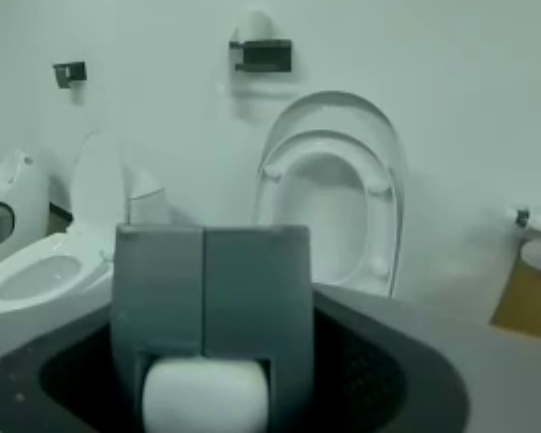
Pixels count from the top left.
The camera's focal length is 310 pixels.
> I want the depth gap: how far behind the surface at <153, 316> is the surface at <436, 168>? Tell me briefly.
Estimated 77.3 centimeters.
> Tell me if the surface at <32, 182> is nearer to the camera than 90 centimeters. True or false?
False.
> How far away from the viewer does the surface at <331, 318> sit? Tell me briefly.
That's 8.3 centimeters.
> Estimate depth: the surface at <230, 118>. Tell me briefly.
Depth: 107.2 centimeters.
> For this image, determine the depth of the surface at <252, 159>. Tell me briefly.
110.1 centimeters.
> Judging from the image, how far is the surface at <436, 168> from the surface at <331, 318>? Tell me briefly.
Roughly 89.8 centimeters in a straight line.
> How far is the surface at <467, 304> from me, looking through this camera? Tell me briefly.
Approximately 97.3 centimeters.
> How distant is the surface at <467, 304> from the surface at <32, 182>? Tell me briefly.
Just about 218.0 centimeters.
